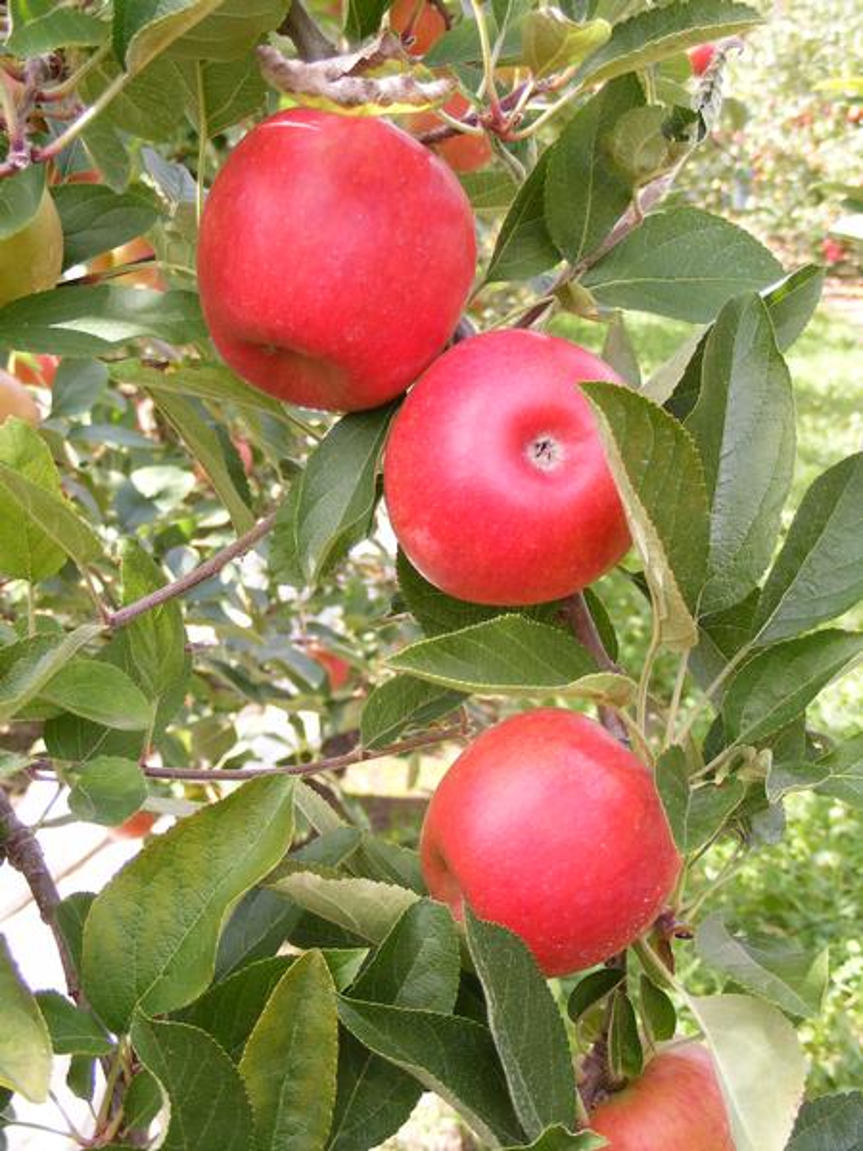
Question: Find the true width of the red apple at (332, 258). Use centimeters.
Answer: 7.5 cm

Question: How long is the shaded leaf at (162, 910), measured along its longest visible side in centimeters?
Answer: 7.4 cm

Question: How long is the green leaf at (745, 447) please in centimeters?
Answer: 8.3 cm

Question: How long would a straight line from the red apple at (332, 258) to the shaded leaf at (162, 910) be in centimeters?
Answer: 17.7 cm

